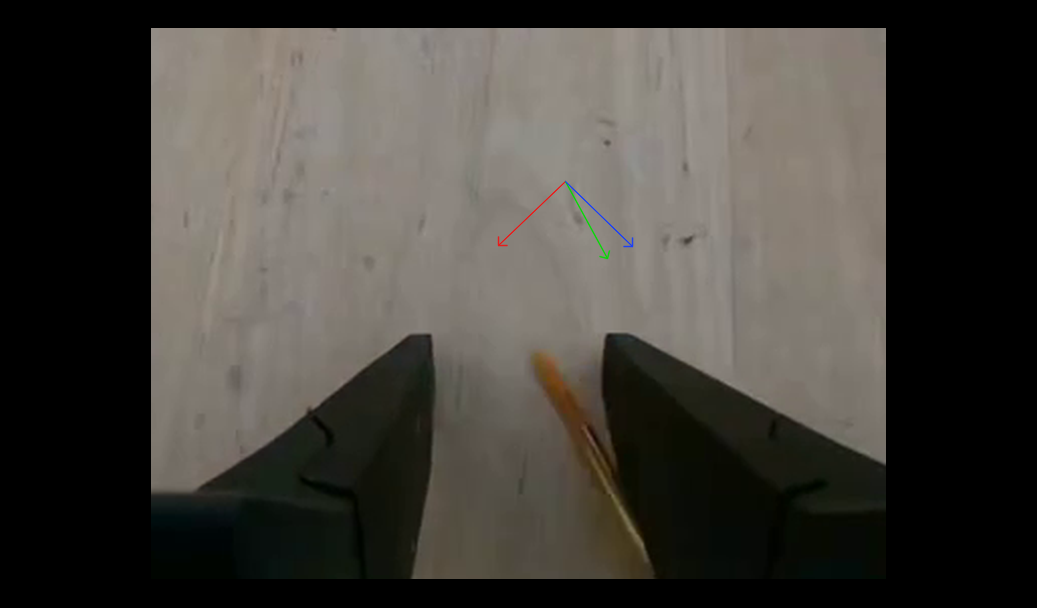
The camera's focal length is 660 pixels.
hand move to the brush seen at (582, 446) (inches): 0.4 right, then 0.5 down, then 0.2 back
